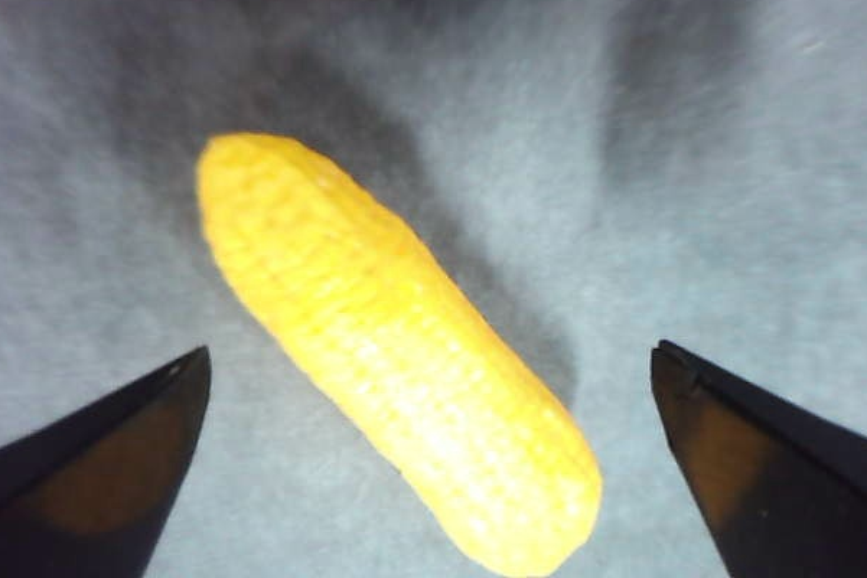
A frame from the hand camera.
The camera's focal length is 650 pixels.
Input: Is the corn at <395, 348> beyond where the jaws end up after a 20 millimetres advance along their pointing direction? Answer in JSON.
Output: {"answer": false}
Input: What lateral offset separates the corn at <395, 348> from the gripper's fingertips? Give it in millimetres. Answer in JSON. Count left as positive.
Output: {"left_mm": 8}
